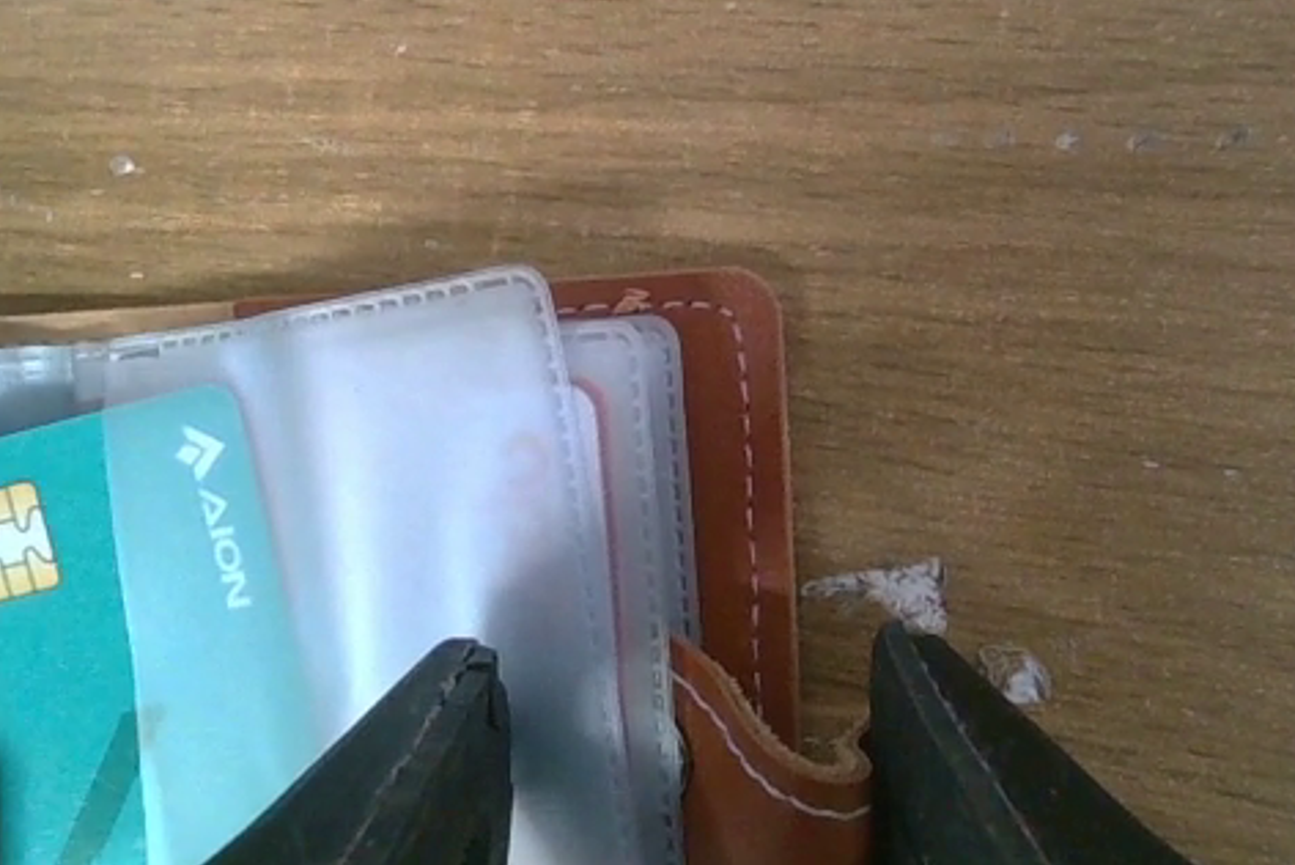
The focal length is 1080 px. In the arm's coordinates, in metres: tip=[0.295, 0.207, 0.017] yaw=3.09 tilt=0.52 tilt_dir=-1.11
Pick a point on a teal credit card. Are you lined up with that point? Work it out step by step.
Teal credit card: at (45, 608)
Going straight down, the gripper lands at: (693, 700)
Gap right in the image ≈ -0.065 m
Gap up in the image ≈ 0.006 m
Image right, in the arm's axes = (cos(yaw), sin(yaw)) = (cos(3.09), sin(3.09)) = (-0.999, 0.052)
Image up, in the arm's axes = (-sin(yaw), cos(yaw)) = (-0.052, -0.999)
Move = gap right × image right + gap up × image up = -0.065 × (-0.999, 0.052) + 0.006 × (-0.052, -0.999) = (0.065, -0.009) m
Target = tip + move = (0.295, 0.207) + (0.065, -0.009) = (0.360, 0.198) m
Length of the move = √(0.065² + (-0.009)²) = 0.066 m
Lined up (within 0.02 m)? 0.066 ≥ 0.02, so no
